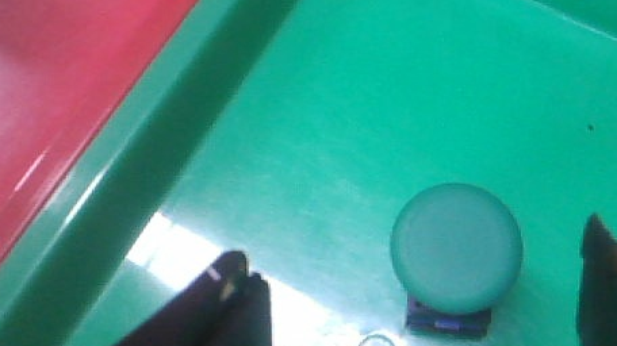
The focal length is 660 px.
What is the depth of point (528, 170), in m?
0.276
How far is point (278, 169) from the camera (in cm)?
27.7
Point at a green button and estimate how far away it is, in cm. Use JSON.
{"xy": [455, 242], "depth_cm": 18.9}
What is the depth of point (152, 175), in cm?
26.6
